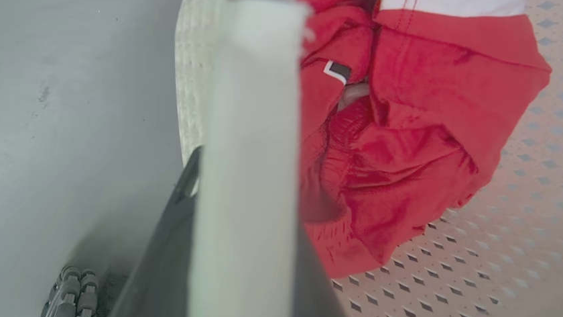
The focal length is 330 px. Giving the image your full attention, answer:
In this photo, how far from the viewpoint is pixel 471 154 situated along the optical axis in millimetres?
235

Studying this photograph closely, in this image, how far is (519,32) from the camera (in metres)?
0.22

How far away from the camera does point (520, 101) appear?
0.23 meters

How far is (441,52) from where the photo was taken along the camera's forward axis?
21.2cm

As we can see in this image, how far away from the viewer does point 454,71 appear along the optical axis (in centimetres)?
21.2

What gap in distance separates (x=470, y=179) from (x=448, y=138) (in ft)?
0.14

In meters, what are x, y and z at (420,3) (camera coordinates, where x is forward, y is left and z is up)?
(0.201, -0.083, 0.093)

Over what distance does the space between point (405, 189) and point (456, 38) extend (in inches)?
3.99

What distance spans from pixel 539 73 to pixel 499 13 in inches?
2.00

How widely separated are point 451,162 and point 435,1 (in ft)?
0.35

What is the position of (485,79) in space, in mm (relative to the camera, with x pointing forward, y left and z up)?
(217, -127, 50)

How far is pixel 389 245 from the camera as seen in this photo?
247mm

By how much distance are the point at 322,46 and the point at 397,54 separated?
4.6 centimetres

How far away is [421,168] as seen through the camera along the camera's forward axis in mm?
242

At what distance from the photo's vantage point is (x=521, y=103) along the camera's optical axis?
23.2cm

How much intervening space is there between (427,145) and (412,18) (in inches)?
3.23

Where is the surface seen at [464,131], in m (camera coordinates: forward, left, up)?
(0.226, -0.117, 0.018)

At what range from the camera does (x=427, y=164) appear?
241 millimetres
